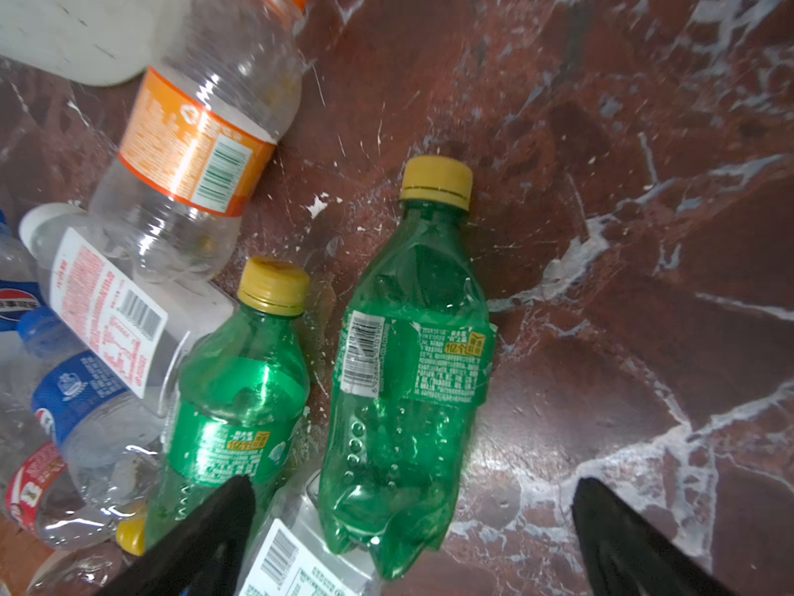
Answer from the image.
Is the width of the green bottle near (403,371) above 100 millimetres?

no

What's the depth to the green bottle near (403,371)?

approx. 0.138 metres

